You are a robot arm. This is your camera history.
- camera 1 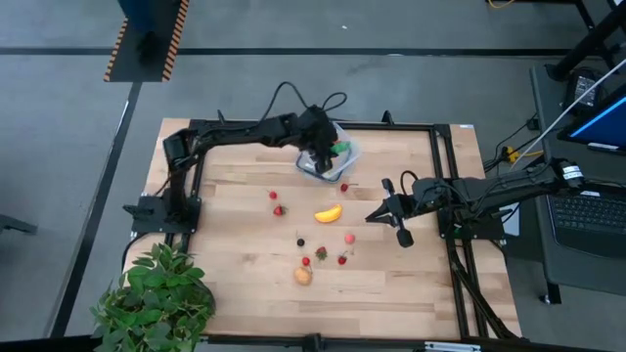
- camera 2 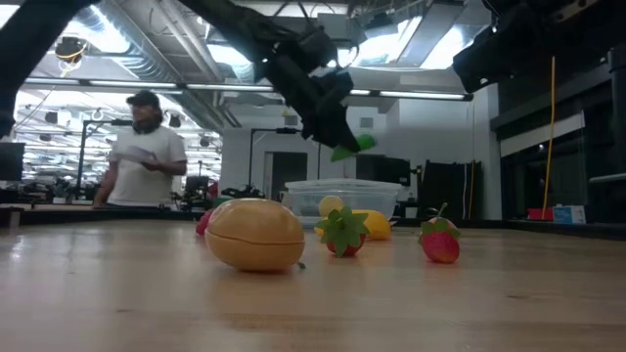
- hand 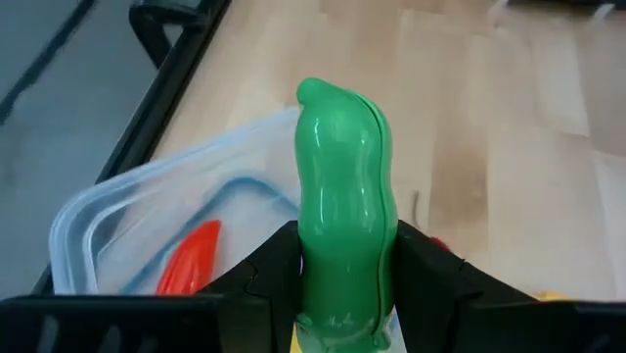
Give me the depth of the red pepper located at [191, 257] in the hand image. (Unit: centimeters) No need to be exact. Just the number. 20
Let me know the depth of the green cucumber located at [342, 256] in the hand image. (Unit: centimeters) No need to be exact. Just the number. 8
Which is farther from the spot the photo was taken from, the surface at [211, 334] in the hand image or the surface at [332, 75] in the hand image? surface at [332, 75] in the hand image
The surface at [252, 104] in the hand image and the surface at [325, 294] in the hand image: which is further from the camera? surface at [252, 104] in the hand image
